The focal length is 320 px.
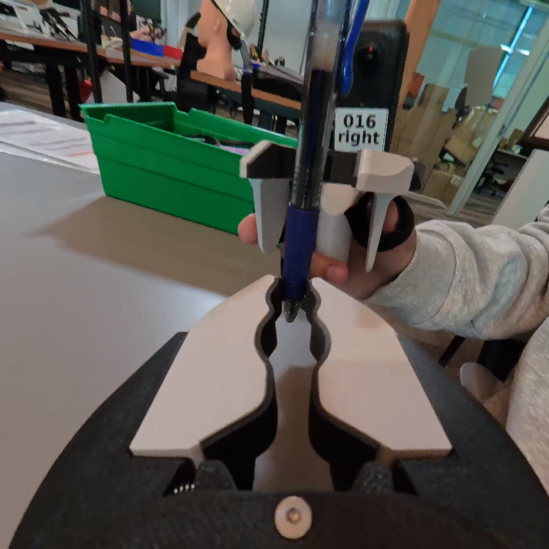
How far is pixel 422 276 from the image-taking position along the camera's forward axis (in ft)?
0.89

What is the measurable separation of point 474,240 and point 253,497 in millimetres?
301

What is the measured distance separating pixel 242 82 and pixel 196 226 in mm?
1451

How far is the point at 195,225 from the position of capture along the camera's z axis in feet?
1.41

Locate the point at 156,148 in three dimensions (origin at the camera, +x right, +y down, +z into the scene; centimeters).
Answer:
(-13.3, -14.3, 39.2)

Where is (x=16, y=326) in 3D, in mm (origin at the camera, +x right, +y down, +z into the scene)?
(-178, 38, 235)

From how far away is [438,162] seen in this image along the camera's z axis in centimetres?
432.9

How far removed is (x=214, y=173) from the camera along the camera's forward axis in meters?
0.39

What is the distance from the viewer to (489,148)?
342.3cm

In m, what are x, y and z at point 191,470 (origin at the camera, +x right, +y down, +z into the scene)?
(-0.016, 0.039, 0.061)

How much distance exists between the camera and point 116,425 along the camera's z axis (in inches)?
2.70

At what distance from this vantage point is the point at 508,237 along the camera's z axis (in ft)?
0.95

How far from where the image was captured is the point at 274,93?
65.69 inches

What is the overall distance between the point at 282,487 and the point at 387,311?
25.2 centimetres

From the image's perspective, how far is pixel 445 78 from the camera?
194.13 inches

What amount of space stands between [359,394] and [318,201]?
65 mm
